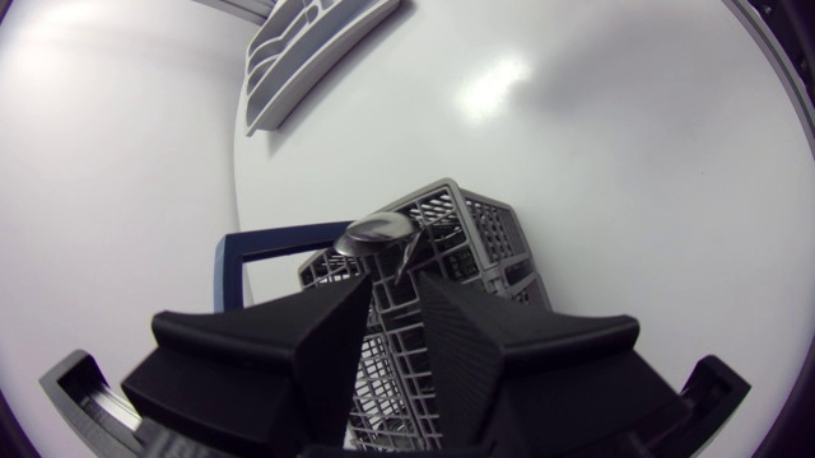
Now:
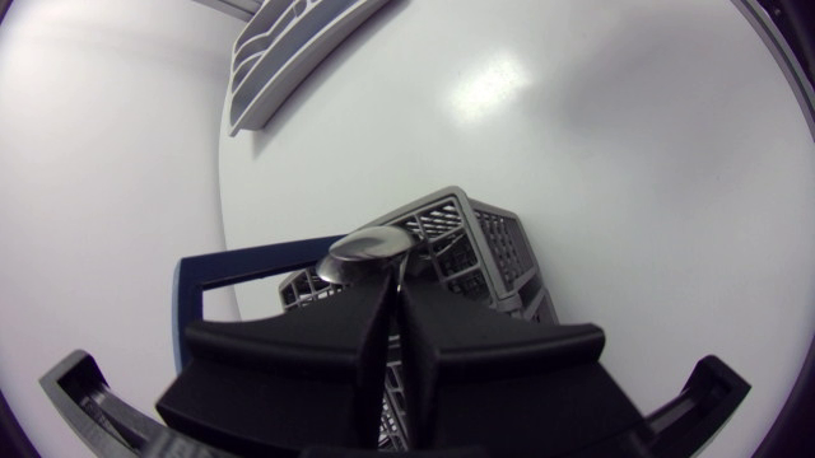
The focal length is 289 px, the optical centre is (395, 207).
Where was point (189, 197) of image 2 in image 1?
[205, 194]
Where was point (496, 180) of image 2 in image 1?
[493, 175]
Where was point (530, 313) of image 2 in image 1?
[515, 290]
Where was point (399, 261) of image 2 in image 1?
[404, 242]
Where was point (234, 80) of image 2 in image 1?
[249, 83]
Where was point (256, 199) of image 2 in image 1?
[272, 195]
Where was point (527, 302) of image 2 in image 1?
[515, 281]
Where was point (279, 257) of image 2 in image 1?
[305, 235]
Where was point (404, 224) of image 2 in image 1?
[407, 211]
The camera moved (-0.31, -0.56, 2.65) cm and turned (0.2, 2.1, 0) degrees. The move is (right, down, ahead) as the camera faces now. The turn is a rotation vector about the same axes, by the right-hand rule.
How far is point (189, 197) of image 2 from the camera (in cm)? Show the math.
Same point in image 1: (205, 194)
Lens distortion: too large to triangulate
Estimated depth ≈ 51.6 cm
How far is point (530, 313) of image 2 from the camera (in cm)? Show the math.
Same point in image 1: (515, 290)
Lens distortion: too large to triangulate
Estimated depth ≈ 12.7 cm
